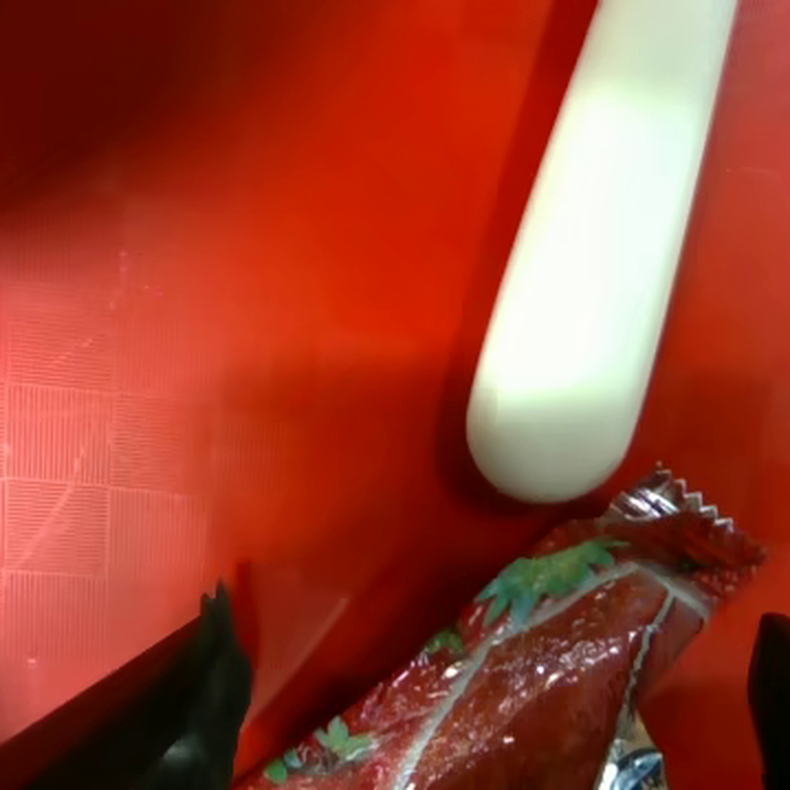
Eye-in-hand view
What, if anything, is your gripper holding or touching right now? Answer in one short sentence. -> My gripper doesn't appear to be holding anything.
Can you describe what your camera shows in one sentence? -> A smooth white object with a rounded end and a shiny red wrapper printed with green leaf shapes lie on a red, checker-textured surface, with dark gripper tips at the lower edges.
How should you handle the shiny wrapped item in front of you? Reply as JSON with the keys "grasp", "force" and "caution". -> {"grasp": "close the fingers across the middle of its body, not on the crimped end", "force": "gentle", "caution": "the thin wrapper may crinkle, slip or tear if squeezed hard"}
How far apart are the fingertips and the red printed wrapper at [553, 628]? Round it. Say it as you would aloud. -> One centimetre
